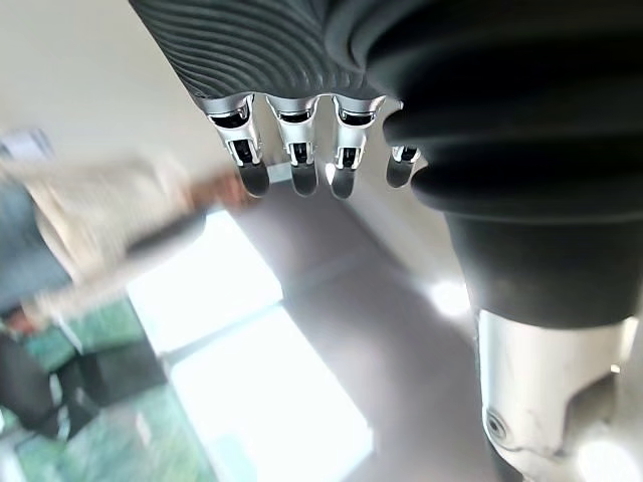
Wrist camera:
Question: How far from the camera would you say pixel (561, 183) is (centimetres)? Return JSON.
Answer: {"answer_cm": 5.5}

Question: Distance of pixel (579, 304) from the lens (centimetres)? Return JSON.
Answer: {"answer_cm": 6.8}

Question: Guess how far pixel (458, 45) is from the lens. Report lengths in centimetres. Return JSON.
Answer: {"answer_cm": 5.1}

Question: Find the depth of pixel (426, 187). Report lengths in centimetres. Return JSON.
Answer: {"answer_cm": 7.2}

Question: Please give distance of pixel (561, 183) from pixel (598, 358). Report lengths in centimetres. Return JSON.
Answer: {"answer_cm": 4.7}

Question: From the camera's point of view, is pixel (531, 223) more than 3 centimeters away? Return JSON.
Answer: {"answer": true}

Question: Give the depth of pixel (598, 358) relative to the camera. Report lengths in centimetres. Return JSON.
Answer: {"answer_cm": 7.2}

